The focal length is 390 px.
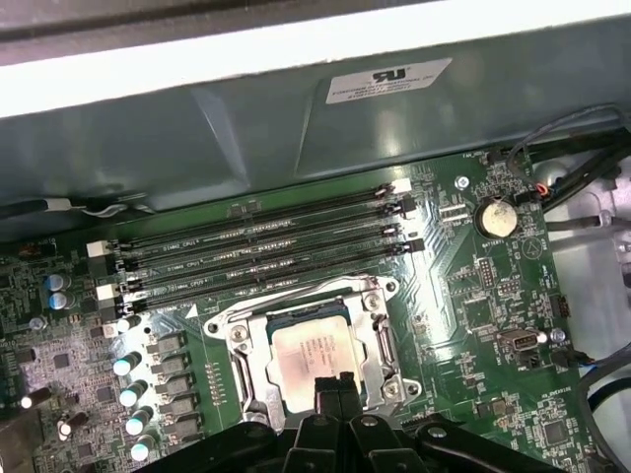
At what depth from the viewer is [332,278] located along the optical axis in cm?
20.3

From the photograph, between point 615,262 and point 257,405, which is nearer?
point 257,405

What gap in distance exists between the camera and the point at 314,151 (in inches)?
6.06

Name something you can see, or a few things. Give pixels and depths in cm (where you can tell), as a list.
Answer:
- cpu cover [247,368]: 19.4 cm
- thin wire lever [297,294]

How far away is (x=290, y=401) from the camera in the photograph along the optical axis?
0.633 feet

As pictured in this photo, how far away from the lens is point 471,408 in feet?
0.688

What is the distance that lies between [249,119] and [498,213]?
15.7cm

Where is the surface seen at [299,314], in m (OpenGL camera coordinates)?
(-0.007, -0.038, -0.199)

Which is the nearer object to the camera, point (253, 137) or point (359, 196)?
point (253, 137)

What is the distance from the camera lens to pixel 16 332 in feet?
0.618

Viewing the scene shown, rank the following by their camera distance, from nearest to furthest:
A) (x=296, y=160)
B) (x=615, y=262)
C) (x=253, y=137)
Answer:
(x=253, y=137), (x=296, y=160), (x=615, y=262)

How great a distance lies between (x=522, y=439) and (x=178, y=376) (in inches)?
7.34

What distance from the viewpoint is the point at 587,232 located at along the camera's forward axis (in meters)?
0.238

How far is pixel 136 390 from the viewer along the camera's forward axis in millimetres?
187

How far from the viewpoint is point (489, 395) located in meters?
0.211

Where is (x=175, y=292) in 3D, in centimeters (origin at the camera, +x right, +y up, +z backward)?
(-6.9, -2.6, -19.6)

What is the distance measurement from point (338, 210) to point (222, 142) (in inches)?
3.70

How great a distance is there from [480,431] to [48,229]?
242 mm
